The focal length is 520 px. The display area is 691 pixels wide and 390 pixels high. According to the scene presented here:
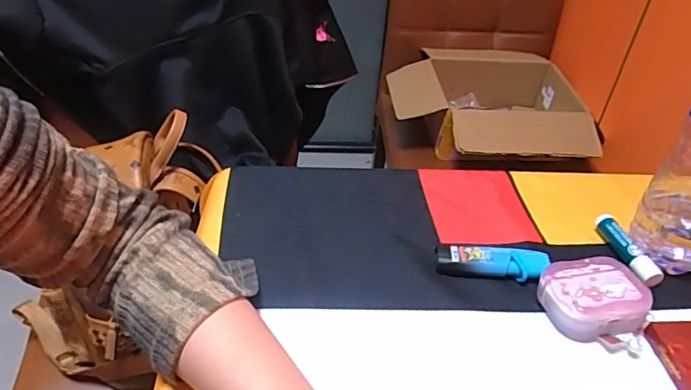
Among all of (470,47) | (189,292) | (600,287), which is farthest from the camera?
(470,47)

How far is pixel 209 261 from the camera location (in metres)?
0.31

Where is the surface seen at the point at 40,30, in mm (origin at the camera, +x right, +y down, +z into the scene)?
(-399, -214, 675)

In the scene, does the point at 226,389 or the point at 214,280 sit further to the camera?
the point at 214,280

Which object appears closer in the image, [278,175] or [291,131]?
[278,175]

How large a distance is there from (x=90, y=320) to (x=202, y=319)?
0.35 m

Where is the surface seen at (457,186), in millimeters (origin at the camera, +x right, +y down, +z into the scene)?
(102, -7, 470)

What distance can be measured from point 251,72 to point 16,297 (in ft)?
3.14

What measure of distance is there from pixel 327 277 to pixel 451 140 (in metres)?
0.69

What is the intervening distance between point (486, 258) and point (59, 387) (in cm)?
53.5

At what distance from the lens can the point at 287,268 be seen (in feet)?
1.24

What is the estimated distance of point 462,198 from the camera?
458 millimetres

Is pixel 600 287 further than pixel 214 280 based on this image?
Yes

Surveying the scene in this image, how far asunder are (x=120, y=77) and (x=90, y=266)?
1.677 feet

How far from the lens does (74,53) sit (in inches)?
27.33

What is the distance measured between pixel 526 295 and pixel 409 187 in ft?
0.45

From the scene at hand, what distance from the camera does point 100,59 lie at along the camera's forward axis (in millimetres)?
711

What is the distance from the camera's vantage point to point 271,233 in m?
0.41

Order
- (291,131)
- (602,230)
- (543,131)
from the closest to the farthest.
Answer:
1. (602,230)
2. (291,131)
3. (543,131)

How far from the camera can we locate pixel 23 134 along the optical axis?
0.805 feet

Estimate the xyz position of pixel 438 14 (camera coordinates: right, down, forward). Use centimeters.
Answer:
(22.1, -43.1, 123.3)

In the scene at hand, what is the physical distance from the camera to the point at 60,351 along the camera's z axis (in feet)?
2.04

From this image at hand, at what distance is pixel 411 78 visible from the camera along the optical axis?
106.9cm
